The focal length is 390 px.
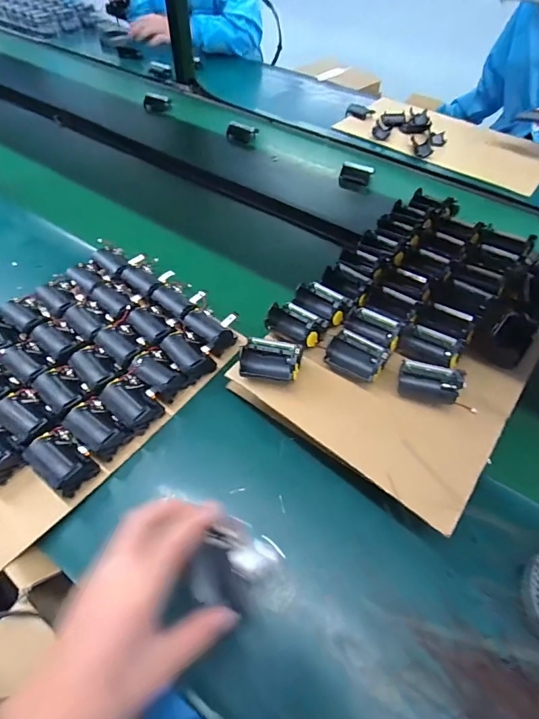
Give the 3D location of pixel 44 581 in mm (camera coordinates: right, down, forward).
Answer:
(-230, 226, 402)

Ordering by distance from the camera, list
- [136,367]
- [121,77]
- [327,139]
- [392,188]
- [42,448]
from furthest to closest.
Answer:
[121,77] → [327,139] → [392,188] → [136,367] → [42,448]

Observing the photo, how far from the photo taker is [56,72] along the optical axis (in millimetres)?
1347

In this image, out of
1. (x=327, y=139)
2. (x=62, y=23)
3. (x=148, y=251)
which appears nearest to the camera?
(x=148, y=251)

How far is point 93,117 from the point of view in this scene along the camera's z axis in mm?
1297

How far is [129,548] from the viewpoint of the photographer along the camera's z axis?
28.9 cm

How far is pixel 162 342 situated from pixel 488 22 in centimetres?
146.1

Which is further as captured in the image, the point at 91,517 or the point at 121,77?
the point at 121,77

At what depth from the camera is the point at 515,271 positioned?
567 millimetres

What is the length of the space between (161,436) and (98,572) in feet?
0.756

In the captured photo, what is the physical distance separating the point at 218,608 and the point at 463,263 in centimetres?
55.6

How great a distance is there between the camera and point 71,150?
1.043m

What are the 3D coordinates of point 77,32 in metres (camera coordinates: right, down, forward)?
(-0.697, -1.188, 1.431)

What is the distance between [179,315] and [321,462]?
280 mm

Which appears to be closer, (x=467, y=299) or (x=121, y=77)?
(x=467, y=299)

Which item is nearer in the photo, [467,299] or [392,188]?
[467,299]

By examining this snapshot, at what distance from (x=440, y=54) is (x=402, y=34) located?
0.255m

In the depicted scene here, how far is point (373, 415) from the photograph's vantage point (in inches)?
18.41

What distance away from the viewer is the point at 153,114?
1.128m

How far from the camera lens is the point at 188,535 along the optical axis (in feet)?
1.017

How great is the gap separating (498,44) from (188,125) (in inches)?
38.02

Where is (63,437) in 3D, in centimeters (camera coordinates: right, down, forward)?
(-24.1, 9.1, 46.0)

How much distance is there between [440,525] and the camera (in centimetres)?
38.3
